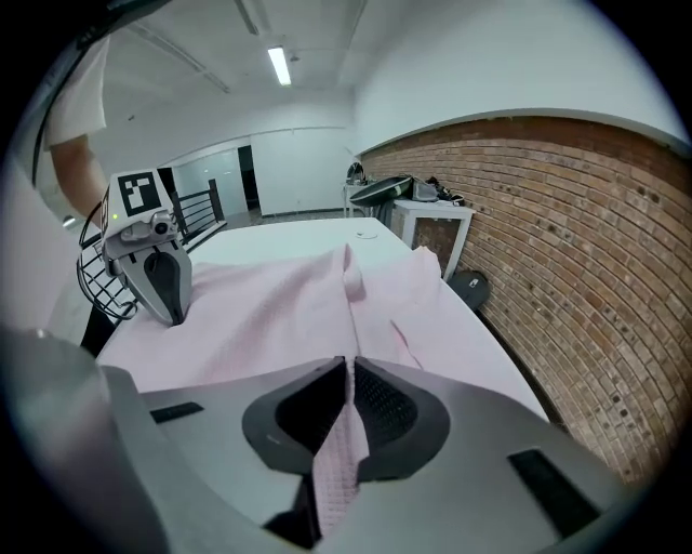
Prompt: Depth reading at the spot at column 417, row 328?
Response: roughly 0.16 m

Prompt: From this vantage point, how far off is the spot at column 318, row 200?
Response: roughly 3.91 m

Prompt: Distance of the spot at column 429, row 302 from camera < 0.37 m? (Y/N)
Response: Y

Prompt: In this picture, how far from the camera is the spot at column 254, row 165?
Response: roughly 3.14 m

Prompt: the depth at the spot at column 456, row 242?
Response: roughly 1.16 m

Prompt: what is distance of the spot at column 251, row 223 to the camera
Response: roughly 3.67 m

